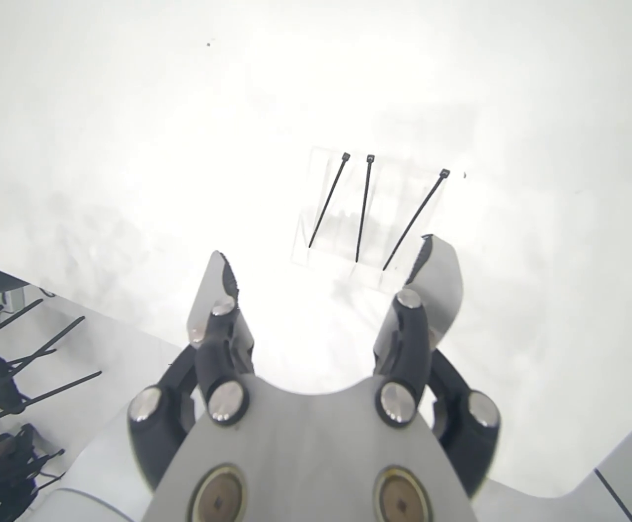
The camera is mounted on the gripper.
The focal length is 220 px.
The camera sees the surface at 424,480 at a depth of five centimetres.
Of the surface at 338,100 and the surface at 265,289, the one sitting further away is the surface at 265,289.
The estimated depth of the surface at 260,208 from the camera is twenty-two centimetres.
Measured from the camera, the surface at 181,97 is twenty-one centimetres away.
Taking depth into account, the surface at 260,208 and the surface at 181,97 are thirteen centimetres apart.
Seen from the camera, the surface at 283,23 lies at a depth of seventeen centimetres.
Relative to the camera, the surface at 438,85 sits at a depth of fifteen centimetres.
The 3D distance between the surface at 265,289 and the surface at 424,480 comes to twenty-two centimetres.
